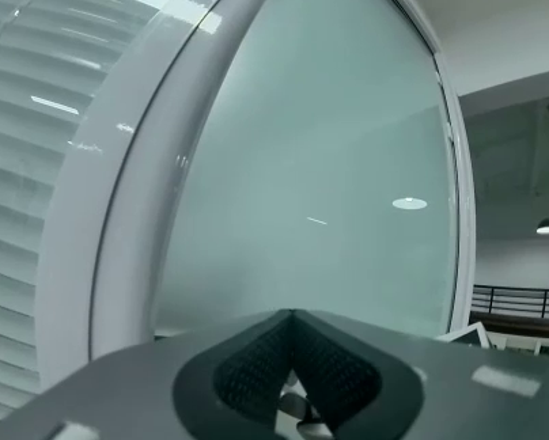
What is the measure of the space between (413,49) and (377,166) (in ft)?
2.262

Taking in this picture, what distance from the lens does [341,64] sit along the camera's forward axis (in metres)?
0.280

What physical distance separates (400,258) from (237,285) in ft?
0.998

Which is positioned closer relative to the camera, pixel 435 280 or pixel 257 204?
pixel 257 204

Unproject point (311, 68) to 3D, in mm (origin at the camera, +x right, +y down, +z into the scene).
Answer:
(49, -213, 244)

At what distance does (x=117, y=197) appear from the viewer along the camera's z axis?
0.365 ft

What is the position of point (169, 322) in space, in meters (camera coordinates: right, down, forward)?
(-0.088, 0.085, 0.153)

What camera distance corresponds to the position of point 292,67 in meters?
0.227

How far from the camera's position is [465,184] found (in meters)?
0.566

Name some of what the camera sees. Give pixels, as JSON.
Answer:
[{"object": "glass", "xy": [307, 165]}]

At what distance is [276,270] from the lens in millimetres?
207

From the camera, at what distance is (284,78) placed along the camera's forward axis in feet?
0.721

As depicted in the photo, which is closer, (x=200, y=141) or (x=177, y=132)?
(x=177, y=132)

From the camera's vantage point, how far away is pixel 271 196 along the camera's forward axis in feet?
0.678

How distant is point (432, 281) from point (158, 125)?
1.996 feet

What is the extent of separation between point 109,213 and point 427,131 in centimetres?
69.3

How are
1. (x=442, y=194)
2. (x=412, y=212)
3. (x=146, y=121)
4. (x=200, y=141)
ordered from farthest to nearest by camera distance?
(x=442, y=194) → (x=412, y=212) → (x=200, y=141) → (x=146, y=121)

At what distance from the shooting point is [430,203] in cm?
42.7
